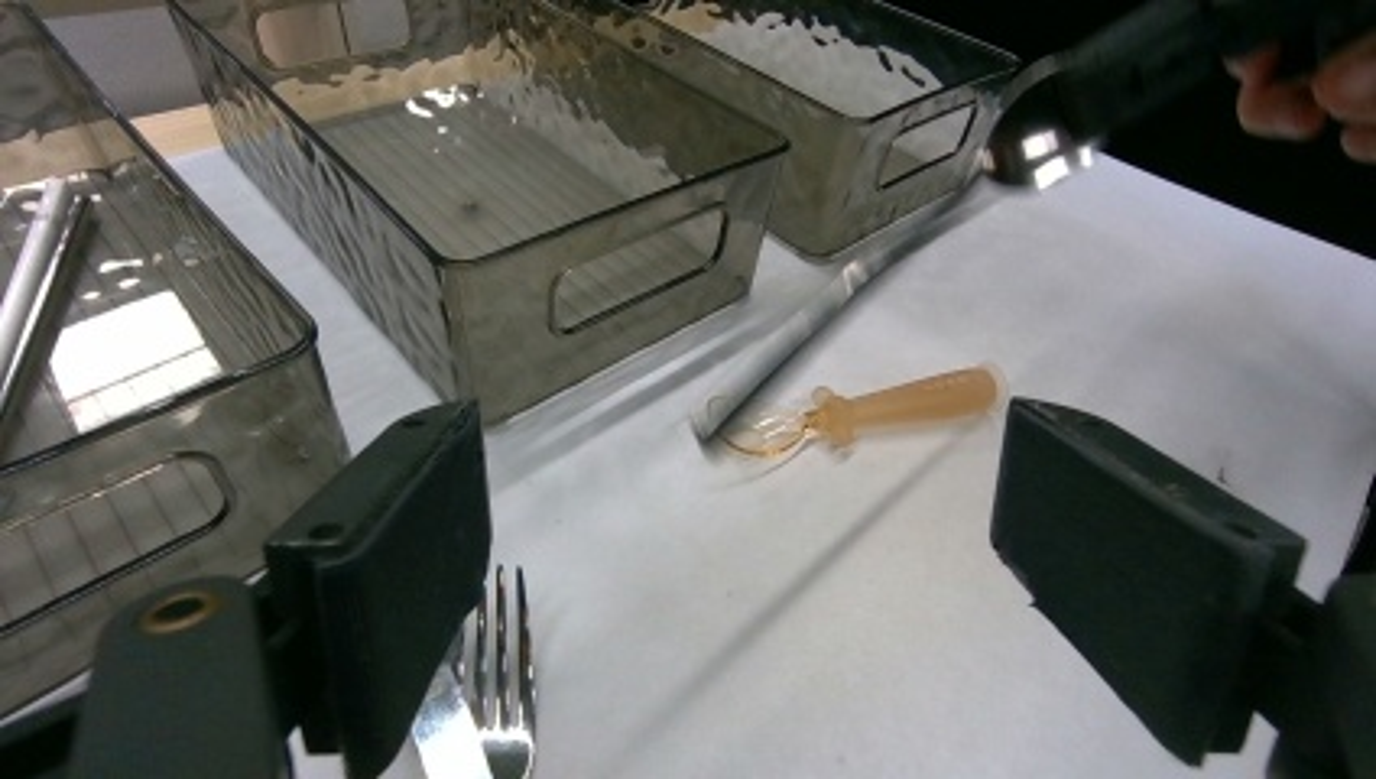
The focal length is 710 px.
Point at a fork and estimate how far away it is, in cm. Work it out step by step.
Position in the image: (498, 702)
Edges: (455, 671), (533, 671)
Apparent span = 533 - 455 = 78 px
Physical span: about 2.2 cm
Depth = focal length * physical span / apparent span = 710 * 2.2 / 78 = 20.0 cm
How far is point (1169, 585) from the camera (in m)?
0.069
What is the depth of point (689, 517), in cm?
24.3
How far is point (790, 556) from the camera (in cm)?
23.7
